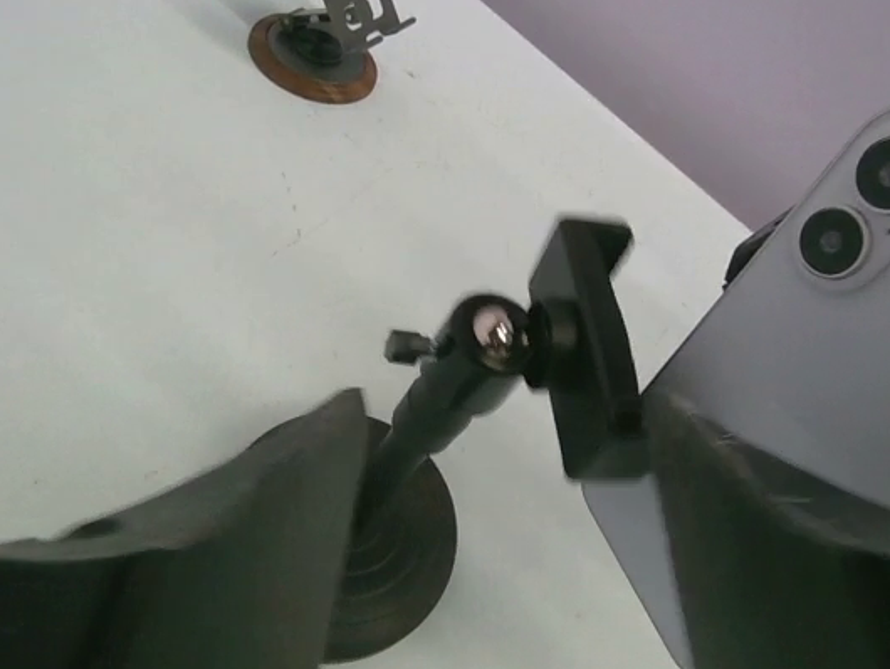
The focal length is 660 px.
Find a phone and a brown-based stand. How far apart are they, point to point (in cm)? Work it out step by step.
Phone: pixel (870, 352), depth ≈ 13.0 cm
Brown-based stand: pixel (341, 76), depth ≈ 47.9 cm
Offset in the image plane ≈ 26.6 cm
Depth offset = 47.9 - 13.0 = 34.9 cm
Straight-line distance = sqrt(offset in the image plane^2 + depth offset^2) = sqrt(26.6^2 + 34.9^2) = 43.9 cm
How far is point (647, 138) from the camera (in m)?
0.720
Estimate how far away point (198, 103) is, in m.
0.417
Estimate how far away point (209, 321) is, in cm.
33.8
